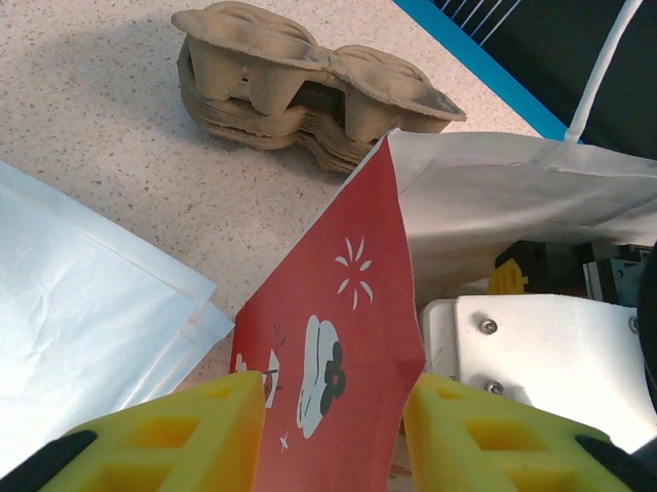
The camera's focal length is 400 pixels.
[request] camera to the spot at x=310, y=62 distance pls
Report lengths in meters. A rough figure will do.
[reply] It's about 0.26 meters away.
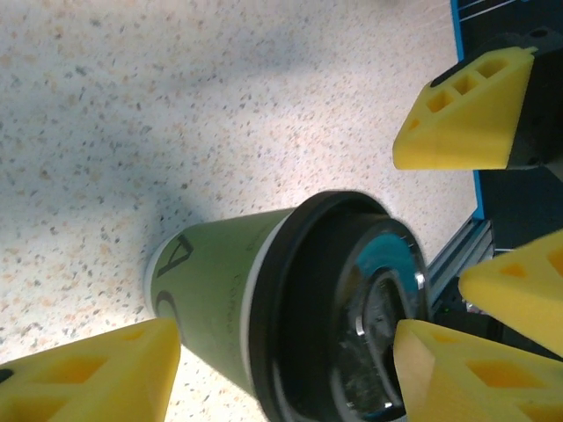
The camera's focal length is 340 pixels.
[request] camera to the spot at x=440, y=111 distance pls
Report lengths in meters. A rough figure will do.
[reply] It's about 0.15 meters away.
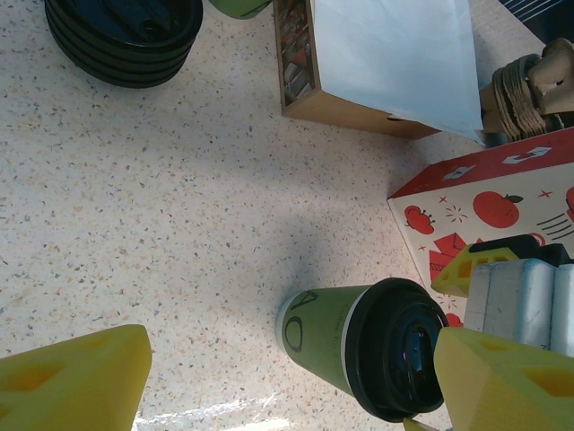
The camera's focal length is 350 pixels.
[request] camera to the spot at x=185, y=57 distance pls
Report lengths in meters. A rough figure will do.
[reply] It's about 0.24 meters away.
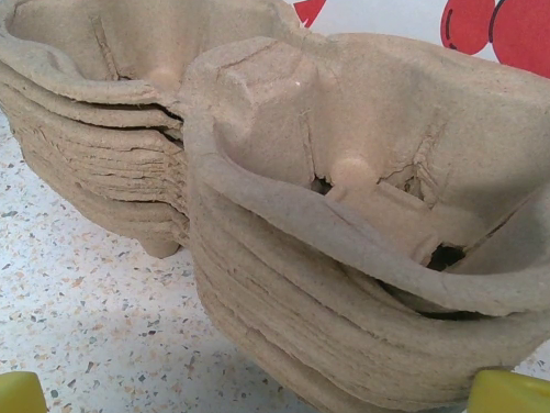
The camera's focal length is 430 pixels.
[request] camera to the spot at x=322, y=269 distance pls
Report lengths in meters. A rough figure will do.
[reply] It's about 0.09 meters away.
